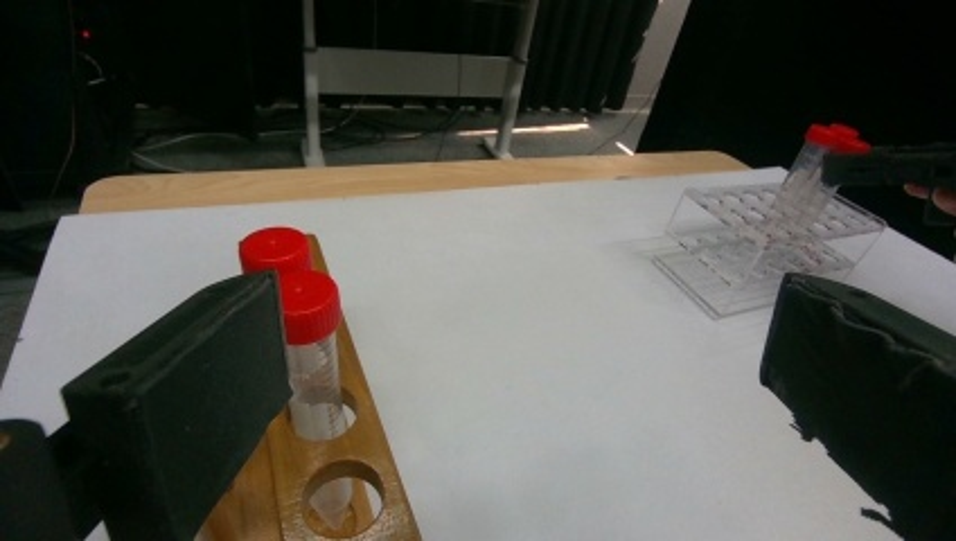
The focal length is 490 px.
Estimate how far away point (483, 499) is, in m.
0.233
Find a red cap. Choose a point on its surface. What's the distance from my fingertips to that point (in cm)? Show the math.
Where the fingertips would meet: pixel (519, 304), depth ~ 11.4 cm
Red cap: pixel (307, 287), depth ~ 13.7 cm
Forward = object depth - fingertip depth = 13.7 - 11.4 = 2.3 cm
Right of the fingertips ~ -5.7 cm
Down from the fingertips ~ -0.3 cm
Straight-line distance = sqrt(forward**2 + right**2 + down**2) = sqrt(2.3**2 + (-5.7)**2 + (-0.3)**2) = 6.2 cm
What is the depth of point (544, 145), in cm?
220.3
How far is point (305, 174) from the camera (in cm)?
48.8
